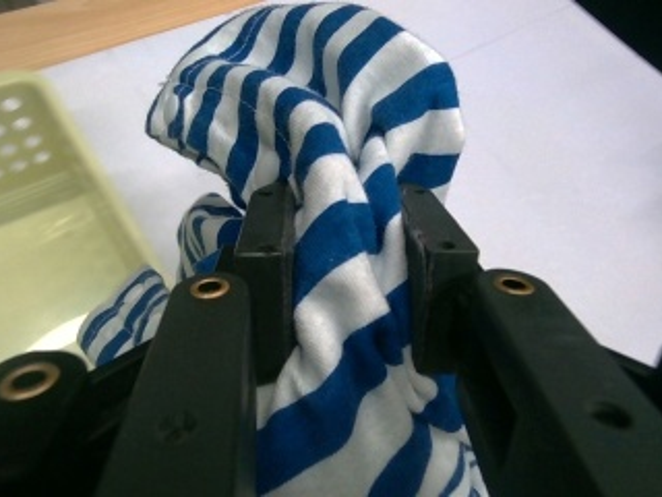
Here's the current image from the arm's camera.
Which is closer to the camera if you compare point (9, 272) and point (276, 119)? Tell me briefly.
Depth-wise, of point (9, 272) and point (276, 119), the nearer is point (276, 119).
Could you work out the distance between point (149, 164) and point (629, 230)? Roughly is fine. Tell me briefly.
The distance separating point (149, 164) and point (629, 230) is roughly 42 cm.
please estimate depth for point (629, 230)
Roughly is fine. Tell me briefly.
Point (629, 230) has a depth from the camera of 41 cm.
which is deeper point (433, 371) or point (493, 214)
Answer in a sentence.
Comparing point (433, 371) with point (493, 214), the object at greater depth is point (493, 214).
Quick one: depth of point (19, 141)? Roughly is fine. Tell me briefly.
Judging by eye, point (19, 141) is 28 cm from the camera.
